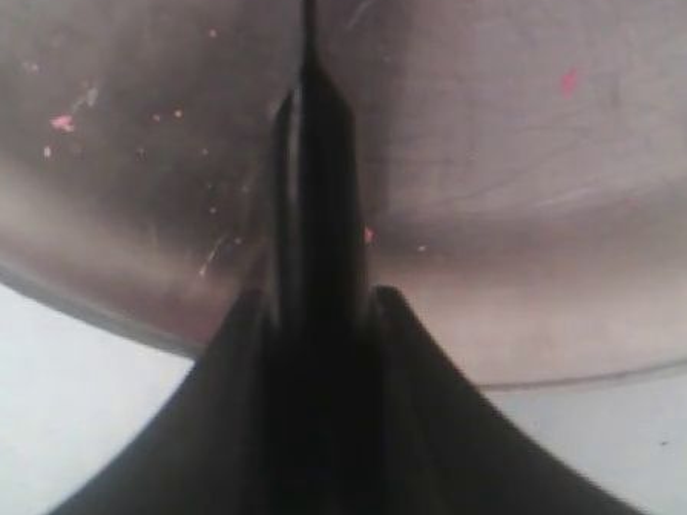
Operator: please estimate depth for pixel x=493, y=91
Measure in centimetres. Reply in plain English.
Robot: Its depth is about 12 centimetres.
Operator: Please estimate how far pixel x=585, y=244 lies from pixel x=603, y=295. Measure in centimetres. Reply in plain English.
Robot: I get 1 centimetre.
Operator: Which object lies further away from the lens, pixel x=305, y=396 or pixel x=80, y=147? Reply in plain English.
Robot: That would be pixel x=80, y=147.
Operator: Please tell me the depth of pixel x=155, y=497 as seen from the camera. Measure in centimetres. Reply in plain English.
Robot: Somewhere near 7 centimetres.
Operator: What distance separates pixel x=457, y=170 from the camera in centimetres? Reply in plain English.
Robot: About 13 centimetres.
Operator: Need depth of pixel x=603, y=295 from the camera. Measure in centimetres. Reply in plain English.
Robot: Depth: 13 centimetres.
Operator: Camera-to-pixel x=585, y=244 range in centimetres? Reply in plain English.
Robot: Its depth is about 13 centimetres.
